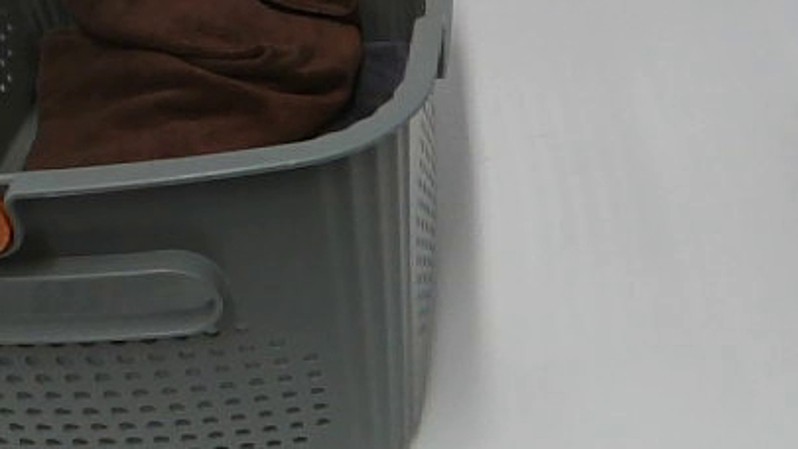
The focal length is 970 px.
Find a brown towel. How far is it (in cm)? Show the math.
Position in the image: (192, 46)
Opposite edges: (39, 49), (357, 21)
Span in pixels = sqrt((357 - 39)^2 + (49 - 21)^2) = 319 px
True span: about 18.3 cm
Depth = focal length * true span / span in pixels = 970 * 18.3 / 319 = 55.6 cm
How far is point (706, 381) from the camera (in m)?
0.441
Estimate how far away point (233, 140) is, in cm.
50.8
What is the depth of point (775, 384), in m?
0.438
